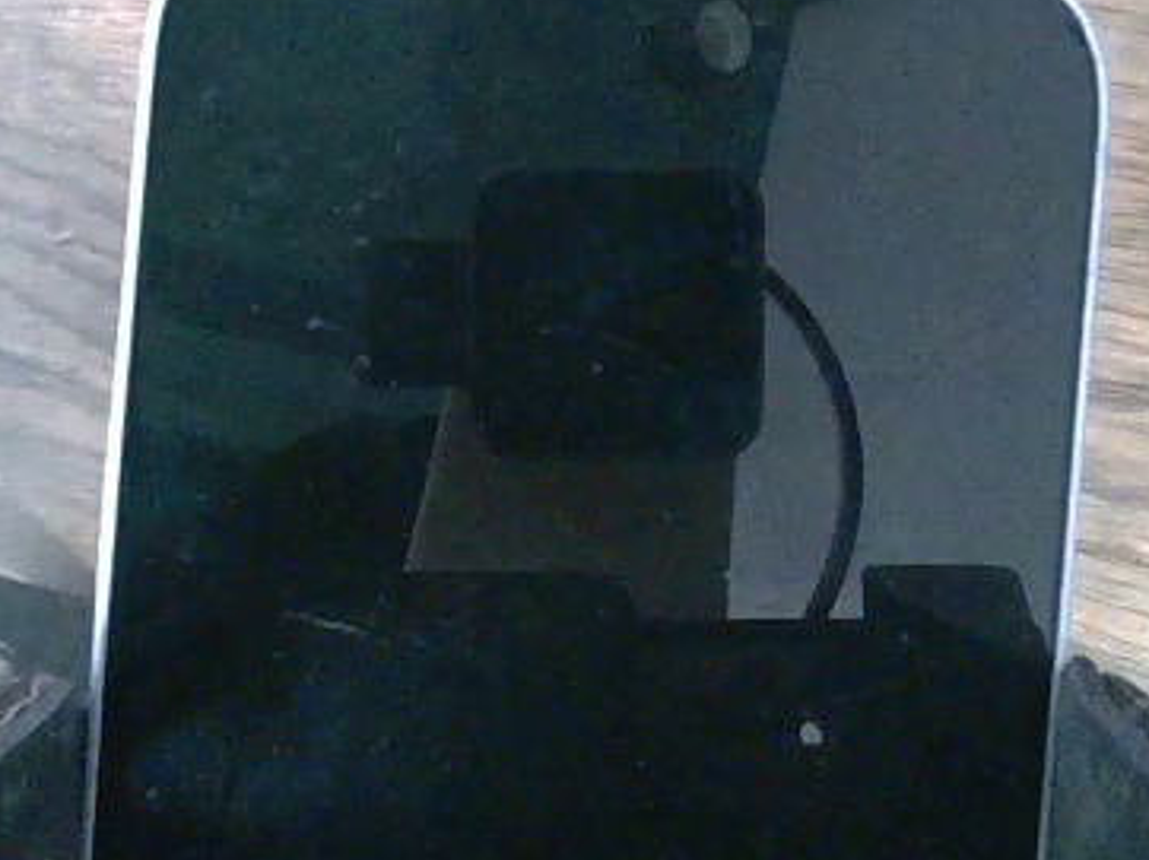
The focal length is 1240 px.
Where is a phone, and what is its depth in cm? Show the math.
Pixel: (611, 280)
Endpoints: (111, 466), (1070, 539)
Size in the image = sqrt((1070 - 111)^2 + (539 - 466)^2) = 962 px
Real size ≈ 7.0 cm
Depth = focal length * real size / size in the image = 1240 * 7.0 / 962 = 9.0 cm
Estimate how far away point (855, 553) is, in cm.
8.9
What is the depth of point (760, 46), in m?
0.092
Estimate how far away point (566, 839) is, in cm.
8.7
